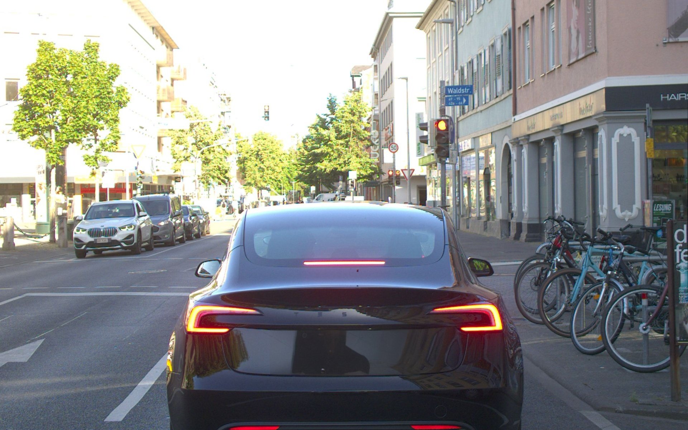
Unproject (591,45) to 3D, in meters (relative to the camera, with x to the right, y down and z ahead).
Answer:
(6.06, -3.98, 29.81)

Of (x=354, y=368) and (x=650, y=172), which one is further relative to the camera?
(x=650, y=172)

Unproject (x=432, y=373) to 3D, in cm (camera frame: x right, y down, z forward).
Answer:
(41, 74, 561)

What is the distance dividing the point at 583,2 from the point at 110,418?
24.4m

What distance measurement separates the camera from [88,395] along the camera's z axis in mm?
9341

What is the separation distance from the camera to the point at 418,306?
19.0ft

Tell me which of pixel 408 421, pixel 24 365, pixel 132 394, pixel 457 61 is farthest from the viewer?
pixel 457 61

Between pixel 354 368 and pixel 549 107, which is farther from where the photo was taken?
pixel 549 107

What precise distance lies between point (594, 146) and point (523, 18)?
9.27 metres

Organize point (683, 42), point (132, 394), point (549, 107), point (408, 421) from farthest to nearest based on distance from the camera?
1. point (549, 107)
2. point (683, 42)
3. point (132, 394)
4. point (408, 421)

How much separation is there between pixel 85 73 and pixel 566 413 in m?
38.3

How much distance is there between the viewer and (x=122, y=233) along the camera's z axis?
34130 millimetres

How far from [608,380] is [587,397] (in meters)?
0.81

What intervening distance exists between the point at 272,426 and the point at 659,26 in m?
23.0

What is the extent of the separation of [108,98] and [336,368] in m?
47.5

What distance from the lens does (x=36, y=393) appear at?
9.41 meters

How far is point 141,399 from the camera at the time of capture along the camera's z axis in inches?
361

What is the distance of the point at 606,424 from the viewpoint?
8.10 m

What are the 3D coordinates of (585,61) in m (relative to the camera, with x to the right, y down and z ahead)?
(6.07, -3.67, 30.55)

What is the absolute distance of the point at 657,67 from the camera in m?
27.0

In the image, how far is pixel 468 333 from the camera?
229 inches

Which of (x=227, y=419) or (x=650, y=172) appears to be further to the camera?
(x=650, y=172)

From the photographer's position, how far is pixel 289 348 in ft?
18.8
